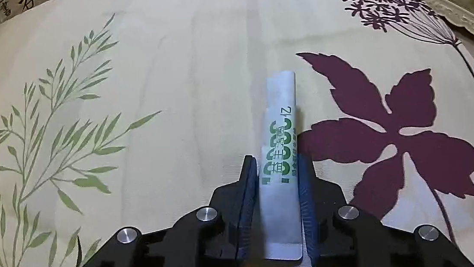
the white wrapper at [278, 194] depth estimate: 0.11 m
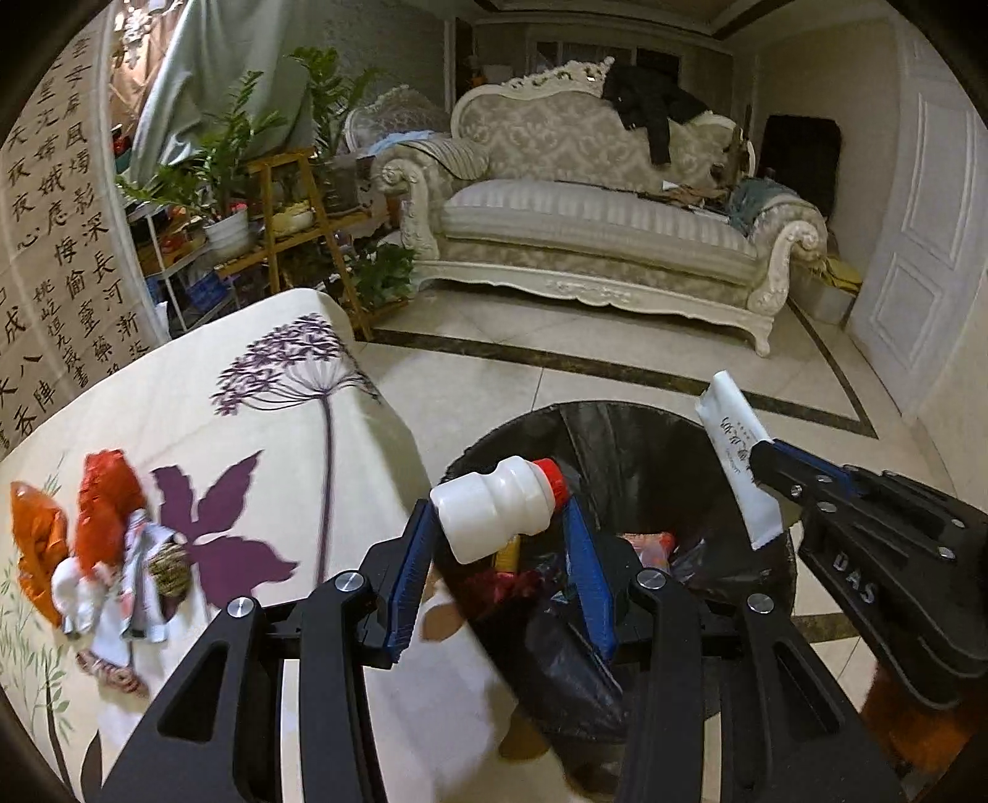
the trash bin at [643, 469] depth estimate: 0.33 m
